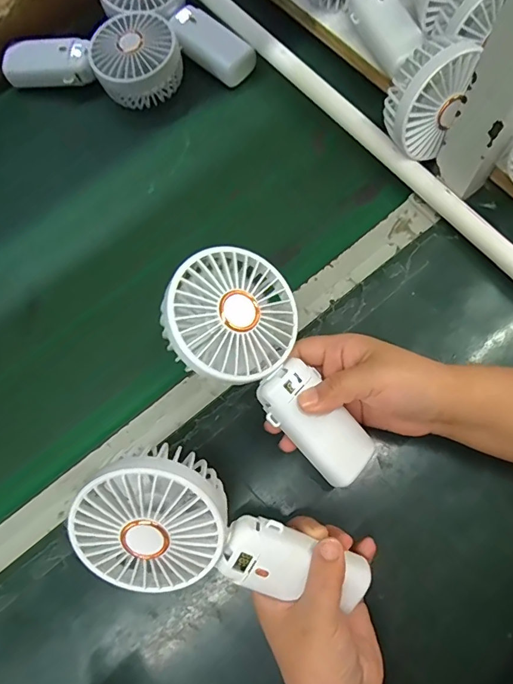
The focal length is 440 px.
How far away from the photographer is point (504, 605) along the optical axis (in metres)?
0.307

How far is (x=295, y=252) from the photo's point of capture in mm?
437

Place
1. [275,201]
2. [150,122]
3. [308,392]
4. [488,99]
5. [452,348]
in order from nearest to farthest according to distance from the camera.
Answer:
1. [308,392]
2. [488,99]
3. [452,348]
4. [275,201]
5. [150,122]

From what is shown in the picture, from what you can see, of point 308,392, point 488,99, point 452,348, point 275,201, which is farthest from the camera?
point 275,201

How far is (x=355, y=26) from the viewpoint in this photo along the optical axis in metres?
0.447

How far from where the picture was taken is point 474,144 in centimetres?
35.5

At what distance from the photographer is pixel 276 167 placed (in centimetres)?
44.6

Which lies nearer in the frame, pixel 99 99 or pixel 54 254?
pixel 54 254

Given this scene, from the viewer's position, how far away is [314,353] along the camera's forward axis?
0.319 m

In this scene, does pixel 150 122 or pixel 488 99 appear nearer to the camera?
pixel 488 99

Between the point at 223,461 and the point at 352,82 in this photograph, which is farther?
the point at 352,82

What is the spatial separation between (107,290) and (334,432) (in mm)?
267

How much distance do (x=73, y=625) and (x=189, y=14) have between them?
571 mm

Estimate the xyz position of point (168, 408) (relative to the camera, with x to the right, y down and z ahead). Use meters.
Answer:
(-0.074, 0.058, 0.378)

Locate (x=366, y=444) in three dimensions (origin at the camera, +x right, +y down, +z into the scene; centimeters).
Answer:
(8.0, 7.5, 31.0)

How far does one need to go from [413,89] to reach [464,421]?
262 mm

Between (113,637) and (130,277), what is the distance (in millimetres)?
311

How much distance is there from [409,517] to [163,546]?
195 mm

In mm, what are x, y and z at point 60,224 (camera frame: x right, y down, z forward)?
(-194, -115, 465)

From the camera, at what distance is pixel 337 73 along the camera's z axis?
1.639 ft

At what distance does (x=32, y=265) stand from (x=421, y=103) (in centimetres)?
37.8

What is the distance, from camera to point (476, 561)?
31.9cm

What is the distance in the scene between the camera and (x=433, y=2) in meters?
0.406
